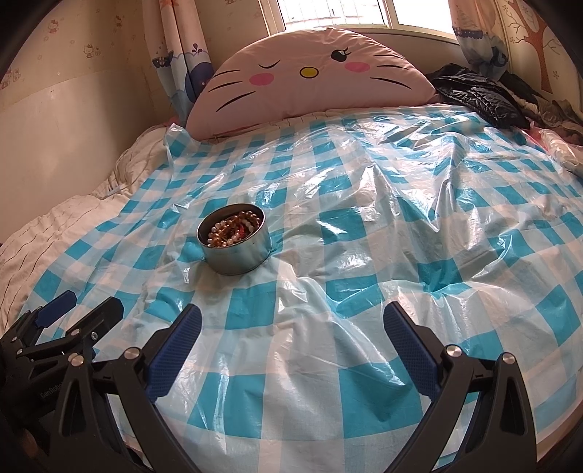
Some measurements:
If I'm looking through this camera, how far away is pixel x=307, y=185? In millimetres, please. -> Around 393 mm
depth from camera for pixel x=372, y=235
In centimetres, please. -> Around 25.9 cm
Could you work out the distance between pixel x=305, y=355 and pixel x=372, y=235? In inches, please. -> Around 6.4 in
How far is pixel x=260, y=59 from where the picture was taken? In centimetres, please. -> Around 69.1 cm
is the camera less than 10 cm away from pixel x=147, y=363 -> Yes
